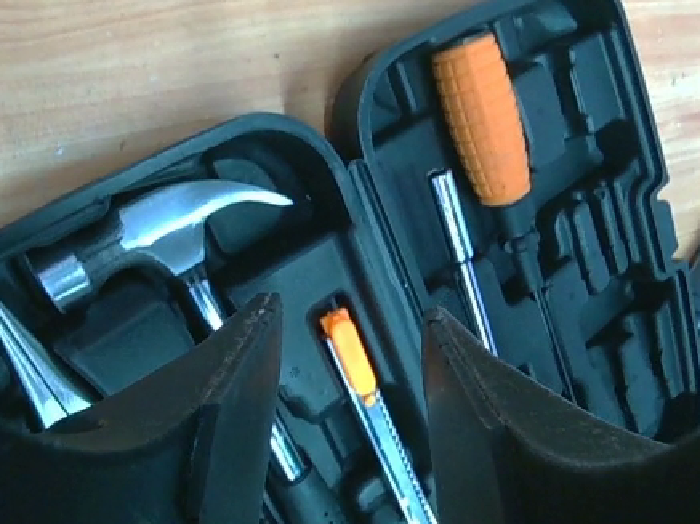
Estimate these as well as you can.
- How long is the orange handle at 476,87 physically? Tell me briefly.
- I make the orange handle at 476,87 about 61mm.
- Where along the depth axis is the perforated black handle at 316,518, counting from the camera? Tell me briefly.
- It's about 212mm away.
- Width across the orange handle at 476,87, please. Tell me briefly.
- Maybe 26mm.
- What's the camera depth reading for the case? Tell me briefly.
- That's 198mm.
